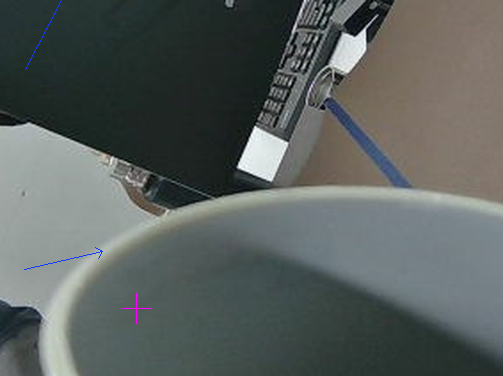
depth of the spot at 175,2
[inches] About 29.8 in.
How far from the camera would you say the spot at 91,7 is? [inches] About 28.7 in.
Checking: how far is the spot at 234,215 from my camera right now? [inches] About 5.5 in.
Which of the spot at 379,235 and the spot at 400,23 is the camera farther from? The spot at 400,23.
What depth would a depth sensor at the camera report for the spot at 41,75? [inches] About 28.3 in.
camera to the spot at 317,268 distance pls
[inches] About 5.6 in.
